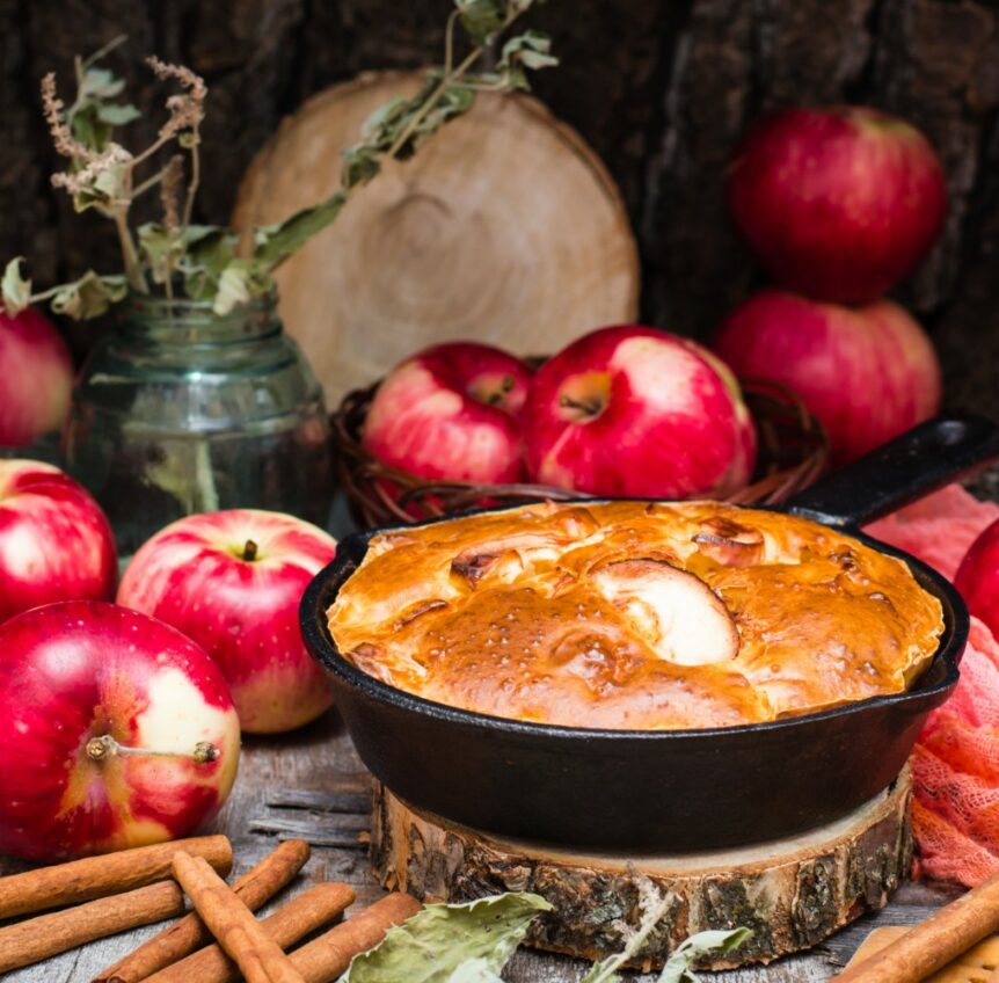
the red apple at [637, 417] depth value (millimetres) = 797
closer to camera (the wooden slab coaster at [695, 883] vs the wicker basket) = wooden slab coaster
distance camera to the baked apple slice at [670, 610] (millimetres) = 649
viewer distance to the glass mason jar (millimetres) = 814
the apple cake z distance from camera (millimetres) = 650
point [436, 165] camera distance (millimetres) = 967
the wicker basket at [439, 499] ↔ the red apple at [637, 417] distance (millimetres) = 82
